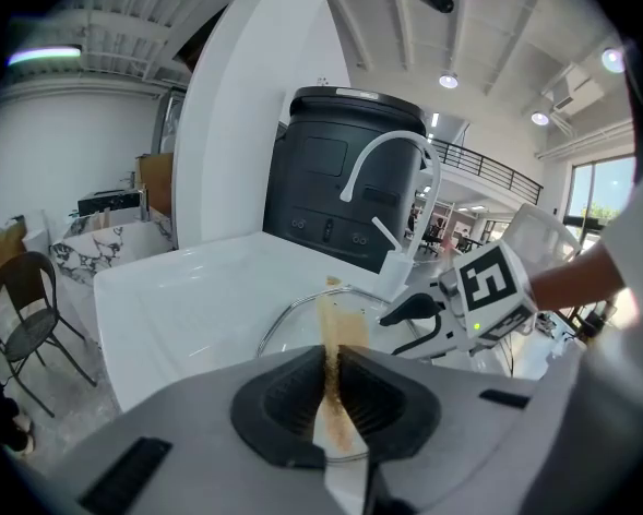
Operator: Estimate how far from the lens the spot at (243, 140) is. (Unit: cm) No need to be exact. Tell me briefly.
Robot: The camera is 39 centimeters from the spot at (243, 140).
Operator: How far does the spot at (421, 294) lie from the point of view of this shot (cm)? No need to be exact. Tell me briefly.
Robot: The camera is 21 centimeters from the spot at (421, 294).
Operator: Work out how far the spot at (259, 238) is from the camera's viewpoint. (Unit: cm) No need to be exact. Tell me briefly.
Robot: Depth: 52 centimeters.
